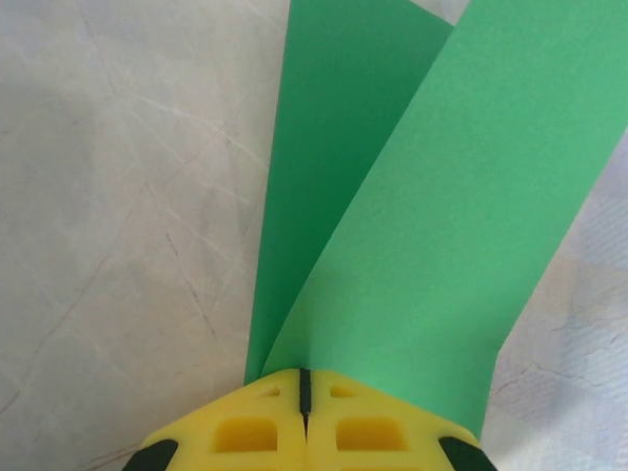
For the paper at pixel (446, 216) and the surface at (102, 288), which is farther from the camera? Answer in a sentence. -> Checking the paper at pixel (446, 216) against the surface at (102, 288), the farther from the camera turns out to be the paper at pixel (446, 216).
What margin of depth does the surface at (523, 230) have over the surface at (109, 74)? Answer in a sentence. -> The difference in camera distance, the surface at (523, 230) minus the surface at (109, 74), is 8 centimeters.
Estimate the camera's range to the surface at (55, 349). Answer in a sentence. -> The camera sees the surface at (55, 349) at a depth of 6 centimeters.
Depth ordering question: the surface at (499, 435) in front of the surface at (437, 234) relative to the camera? -> no
Estimate the distance from the camera to the surface at (491, 327). Answer in a sentence. -> The camera sees the surface at (491, 327) at a depth of 14 centimeters.
Give an estimate of the distance between the surface at (109, 74) and the surface at (437, 234). Answer in a sentence. -> The Euclidean distance from the surface at (109, 74) to the surface at (437, 234) measures 8 centimeters.
